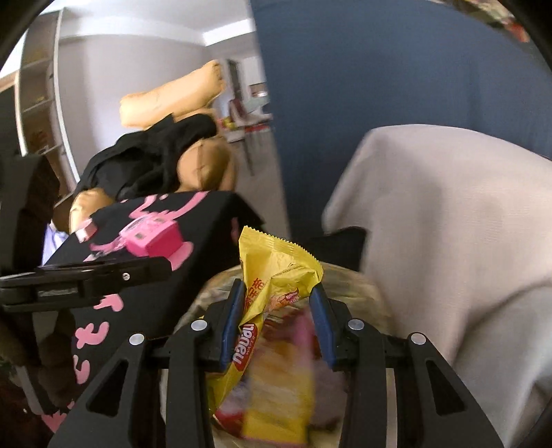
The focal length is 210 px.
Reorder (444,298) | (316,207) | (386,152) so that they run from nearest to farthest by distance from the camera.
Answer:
(444,298)
(386,152)
(316,207)

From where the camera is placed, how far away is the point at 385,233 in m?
0.192

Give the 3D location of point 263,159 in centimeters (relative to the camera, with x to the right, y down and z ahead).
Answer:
(-16.5, -94.9, 265.5)

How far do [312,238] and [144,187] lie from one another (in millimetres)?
546

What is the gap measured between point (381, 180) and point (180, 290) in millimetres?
303

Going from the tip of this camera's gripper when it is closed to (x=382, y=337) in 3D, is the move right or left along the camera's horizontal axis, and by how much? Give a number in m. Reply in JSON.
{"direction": "right", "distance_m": 0.038}

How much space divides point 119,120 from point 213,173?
8.024 feet

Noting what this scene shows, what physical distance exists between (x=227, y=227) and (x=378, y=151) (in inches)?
12.47

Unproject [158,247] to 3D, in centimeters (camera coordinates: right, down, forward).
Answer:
(-18.4, 2.4, 29.9)

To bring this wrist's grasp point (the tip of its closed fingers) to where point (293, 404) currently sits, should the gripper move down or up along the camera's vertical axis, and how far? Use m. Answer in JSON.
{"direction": "down", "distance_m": 0.094}

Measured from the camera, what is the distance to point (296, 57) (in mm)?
248

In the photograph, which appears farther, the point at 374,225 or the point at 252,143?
the point at 252,143

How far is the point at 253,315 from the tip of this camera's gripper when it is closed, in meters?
0.034

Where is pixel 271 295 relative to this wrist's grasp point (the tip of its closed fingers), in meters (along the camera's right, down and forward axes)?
(-0.004, -0.004, -0.021)

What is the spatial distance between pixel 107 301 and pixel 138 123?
110.5 cm

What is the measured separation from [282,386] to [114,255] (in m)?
0.391

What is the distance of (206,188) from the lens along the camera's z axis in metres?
0.539

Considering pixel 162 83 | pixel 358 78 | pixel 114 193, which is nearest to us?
pixel 358 78

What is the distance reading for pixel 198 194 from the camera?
0.519 m

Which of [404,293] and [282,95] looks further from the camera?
[282,95]

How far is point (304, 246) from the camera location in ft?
1.512

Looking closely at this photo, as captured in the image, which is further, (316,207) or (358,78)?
(316,207)

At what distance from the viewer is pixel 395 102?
0.253 meters

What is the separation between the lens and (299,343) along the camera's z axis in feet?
0.534

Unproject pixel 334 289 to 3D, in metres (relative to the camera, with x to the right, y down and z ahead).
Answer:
(0.063, 0.063, 0.222)

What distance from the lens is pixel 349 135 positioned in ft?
1.012

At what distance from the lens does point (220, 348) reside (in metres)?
0.067
